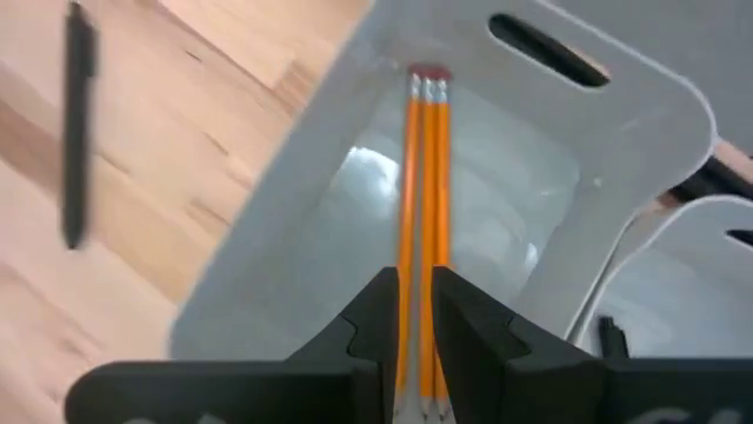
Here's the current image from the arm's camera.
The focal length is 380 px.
What is the white bin at (675, 287)'s position relative to the fingertips, in the tool frame? Answer in a sentence.
=> My fingers reach the white bin at (675, 287) once I move 0.154 m right, 0.056 m down and 0.085 m forward.
lateral delta fingertips to the black pen at (79, 31)
Answer in a sentence.
=> To be in line with the black pen at (79, 31), the fingertips should slide 0.188 m left.
Along the gripper's forward direction, how far do the fingertips have left to the black pen at (79, 31)? Answer in a sentence.
=> Looking down the gripper's axis, the fingertips are behind the black pen at (79, 31) by 0.151 m.
Q: Based on the wrist camera image, which vertical direction must the end effector shift to point directly at the black pen at (79, 31)? Answer in a sentence.
=> To point right at the black pen at (79, 31), the image-frame shift for the gripper is up.
